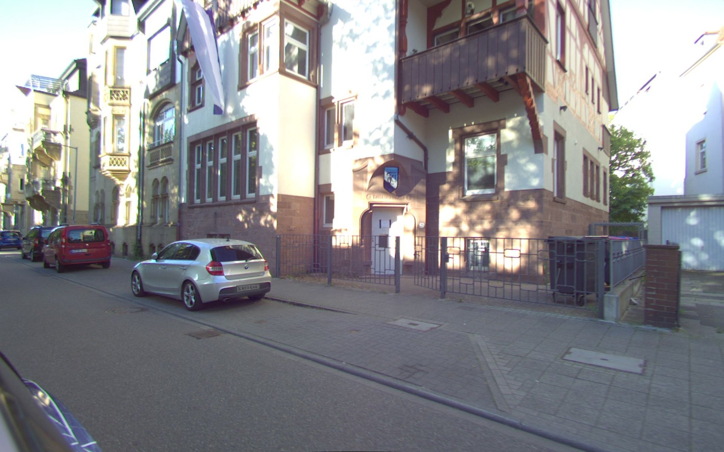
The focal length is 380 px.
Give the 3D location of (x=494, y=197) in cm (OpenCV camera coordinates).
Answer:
(394, -74, 1069)

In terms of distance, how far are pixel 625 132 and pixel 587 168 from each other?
62.2 feet

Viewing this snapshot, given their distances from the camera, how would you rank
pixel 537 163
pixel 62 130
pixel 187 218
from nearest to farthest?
pixel 537 163
pixel 187 218
pixel 62 130

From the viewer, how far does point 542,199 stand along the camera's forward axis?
32.4ft

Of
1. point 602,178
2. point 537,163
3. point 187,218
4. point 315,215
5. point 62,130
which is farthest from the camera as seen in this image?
point 62,130

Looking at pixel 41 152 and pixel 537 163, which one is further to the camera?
pixel 41 152

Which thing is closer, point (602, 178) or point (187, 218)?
point (187, 218)

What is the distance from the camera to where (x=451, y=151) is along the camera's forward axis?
457 inches

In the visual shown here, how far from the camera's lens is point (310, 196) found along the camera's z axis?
12.8 m

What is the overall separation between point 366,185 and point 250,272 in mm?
4970

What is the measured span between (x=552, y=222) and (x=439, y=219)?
315 centimetres

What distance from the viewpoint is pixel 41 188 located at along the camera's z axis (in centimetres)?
3116

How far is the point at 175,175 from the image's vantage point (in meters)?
16.4

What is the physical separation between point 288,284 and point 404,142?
5.29 m

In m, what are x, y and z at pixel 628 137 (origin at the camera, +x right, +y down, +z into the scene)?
(19.95, -6.24, 27.59)

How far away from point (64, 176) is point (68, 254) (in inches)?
753

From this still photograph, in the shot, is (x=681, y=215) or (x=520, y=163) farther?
(x=681, y=215)

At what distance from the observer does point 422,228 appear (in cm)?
1161

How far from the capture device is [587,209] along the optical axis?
14.3 metres

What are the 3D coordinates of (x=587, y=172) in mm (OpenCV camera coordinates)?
(8959, -1979, 14601)

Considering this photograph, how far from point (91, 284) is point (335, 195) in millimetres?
7751

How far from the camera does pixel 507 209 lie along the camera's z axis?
1049cm

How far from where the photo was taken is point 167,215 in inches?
662
